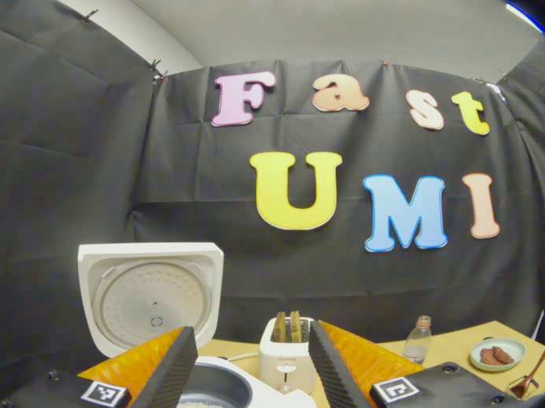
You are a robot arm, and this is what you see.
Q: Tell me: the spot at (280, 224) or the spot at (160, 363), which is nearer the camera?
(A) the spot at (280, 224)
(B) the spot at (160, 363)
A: B
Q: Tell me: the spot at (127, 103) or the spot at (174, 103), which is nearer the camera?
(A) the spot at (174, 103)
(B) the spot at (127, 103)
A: B
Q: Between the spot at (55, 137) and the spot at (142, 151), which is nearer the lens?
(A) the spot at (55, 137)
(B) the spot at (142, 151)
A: A
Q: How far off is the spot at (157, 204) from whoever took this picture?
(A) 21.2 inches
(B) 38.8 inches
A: B
